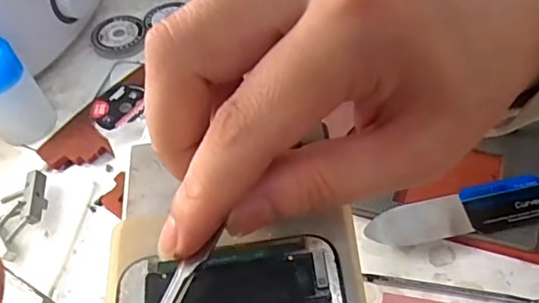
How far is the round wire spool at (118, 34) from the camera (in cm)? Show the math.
Edges: (90, 36), (145, 36)
Real size: about 4.7 cm
Size in the image = 145 - 90 = 55 px
Focal length: about 530 px
Depth = focal length * real size / size in the image = 530 * 4.7 / 55 = 45.3 cm
